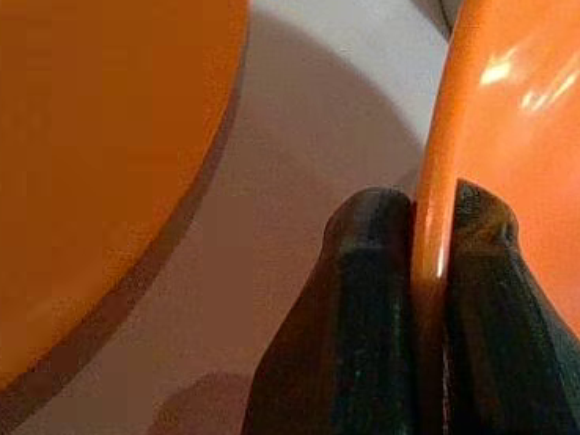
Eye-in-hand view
[request] Estimate the camera's range to pixel (x=315, y=38).
[reply] 172 mm
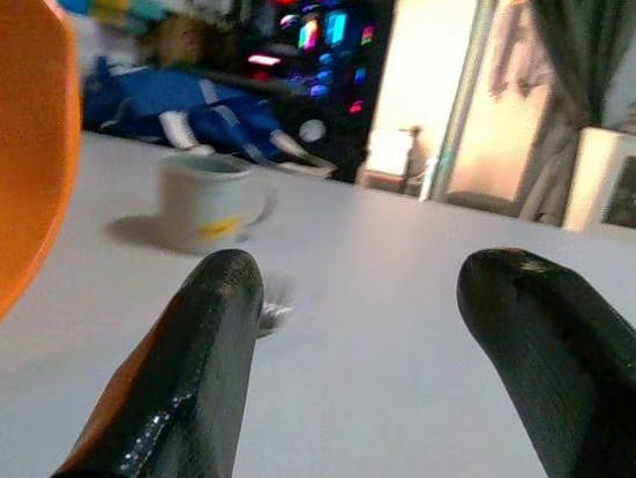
[request] Estimate the camera's range to pixel (x=386, y=368).
[reply] 305 mm
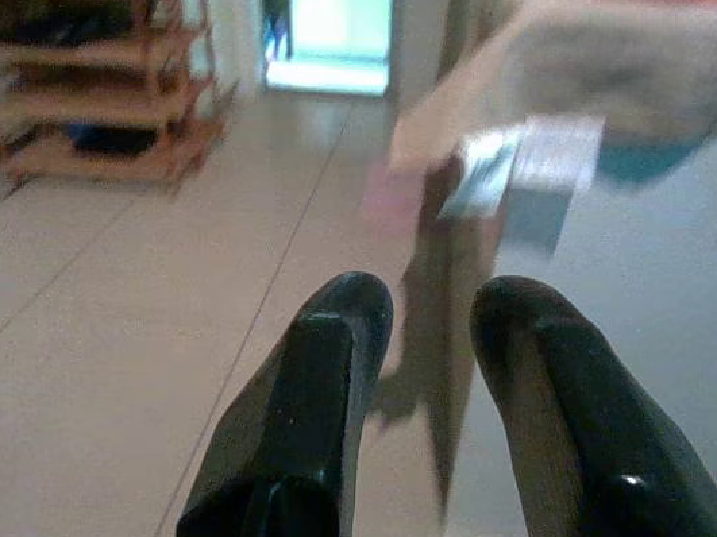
[request] Estimate the camera's range to pixel (x=693, y=14).
[reply] 405 mm
